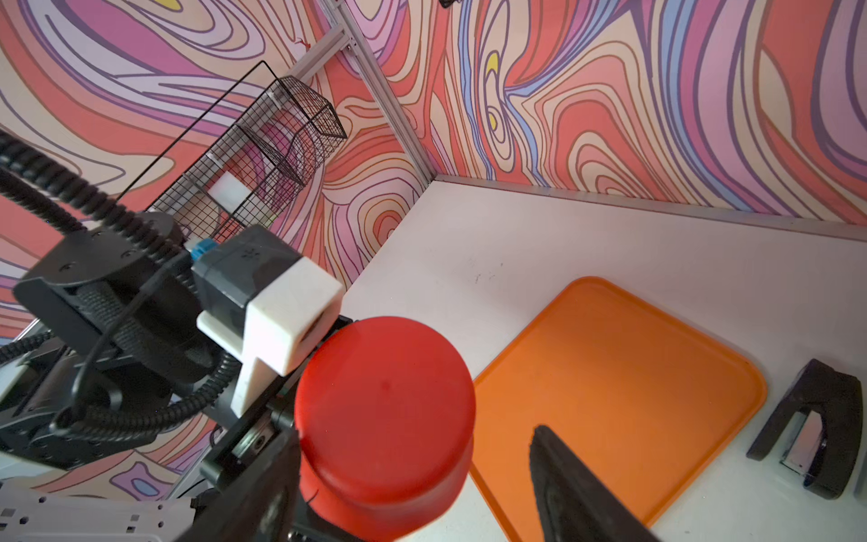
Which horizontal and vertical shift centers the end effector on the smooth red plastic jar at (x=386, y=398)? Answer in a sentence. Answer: Slide 1.1 cm left and 0.8 cm up.
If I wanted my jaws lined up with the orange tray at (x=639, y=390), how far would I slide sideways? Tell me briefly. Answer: 26.1 cm right, roughly.
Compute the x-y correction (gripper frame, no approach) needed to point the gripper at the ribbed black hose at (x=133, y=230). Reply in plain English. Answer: Needs 11.7 cm left and 4.6 cm up to point at the ribbed black hose at (x=133, y=230).
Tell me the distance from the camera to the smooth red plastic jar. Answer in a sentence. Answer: It's about 10.0 cm away.
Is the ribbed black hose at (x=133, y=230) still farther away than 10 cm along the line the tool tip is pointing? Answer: No
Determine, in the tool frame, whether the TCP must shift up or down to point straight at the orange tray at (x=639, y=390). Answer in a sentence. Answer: In the end effector's frame, pointing straight at the orange tray at (x=639, y=390) requires the gripper to move down.
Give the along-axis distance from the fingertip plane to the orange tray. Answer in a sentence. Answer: It's 20.3 cm.
